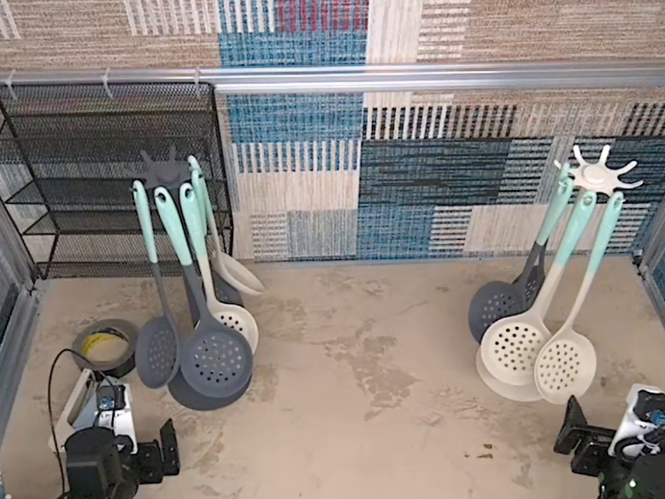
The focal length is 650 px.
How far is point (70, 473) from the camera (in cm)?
71.5
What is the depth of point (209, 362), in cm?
92.0
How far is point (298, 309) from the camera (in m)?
1.16
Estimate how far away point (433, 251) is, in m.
1.26
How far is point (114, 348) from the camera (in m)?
1.09
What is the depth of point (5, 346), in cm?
118.2
